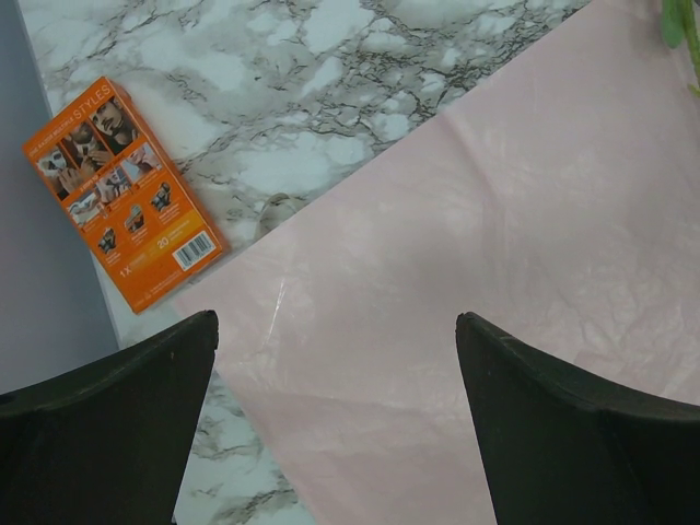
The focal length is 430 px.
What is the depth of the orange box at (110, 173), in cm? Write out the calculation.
Real size ≈ 17.4 cm
Edges: (65, 108), (184, 280)
Size in the image = √((184 − 65)² + (280 − 108)²) = 209 px
Distance = focal length × real size / size in the image = 430 × 17.4 / 209 = 35.8 cm
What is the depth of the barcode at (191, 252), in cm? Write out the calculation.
Real size ≈ 3.3 cm
Edges: (178, 262), (209, 239)
Size in the image = √((209 − 178)² + (262 − 239)²) = 39 px
Distance = focal length × real size / size in the image = 430 × 3.3 / 39 = 36.4 cm
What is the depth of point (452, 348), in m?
0.360
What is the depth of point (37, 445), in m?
0.066
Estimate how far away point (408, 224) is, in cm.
35.2
